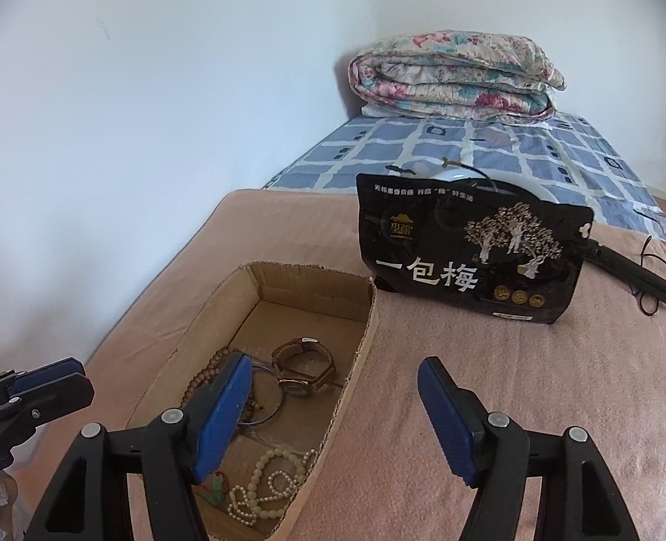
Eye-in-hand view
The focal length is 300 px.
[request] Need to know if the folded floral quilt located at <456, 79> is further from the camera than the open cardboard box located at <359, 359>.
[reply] yes
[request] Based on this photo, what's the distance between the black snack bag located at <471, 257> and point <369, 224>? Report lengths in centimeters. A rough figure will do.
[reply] Approximately 11cm.
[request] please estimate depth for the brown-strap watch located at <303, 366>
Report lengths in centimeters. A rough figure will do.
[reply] Its depth is about 29cm.
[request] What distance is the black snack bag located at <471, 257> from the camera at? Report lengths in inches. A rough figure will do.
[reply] Approximately 11in.
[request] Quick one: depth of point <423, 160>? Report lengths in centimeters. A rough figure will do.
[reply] Maybe 62cm.
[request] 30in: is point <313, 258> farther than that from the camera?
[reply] no
